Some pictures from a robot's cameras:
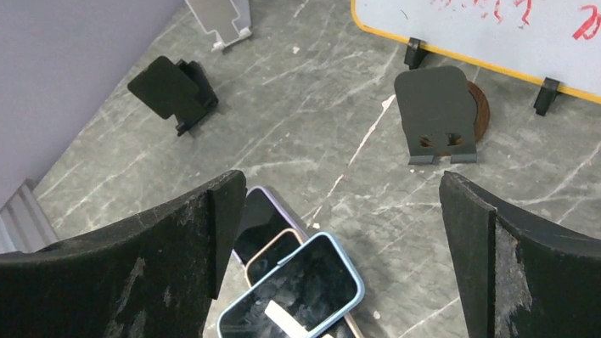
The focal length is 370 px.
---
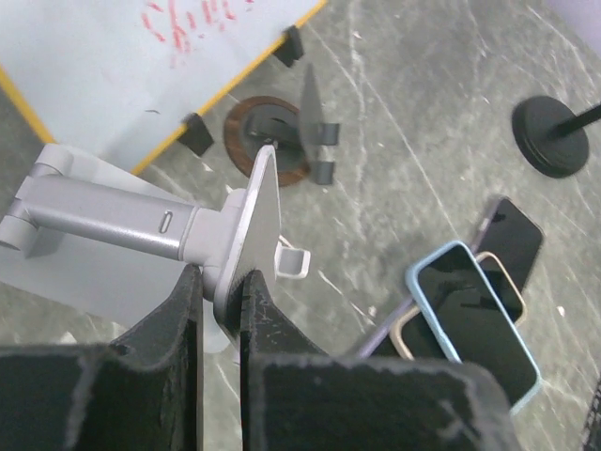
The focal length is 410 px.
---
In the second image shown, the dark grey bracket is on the left.
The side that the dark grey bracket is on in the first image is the right.
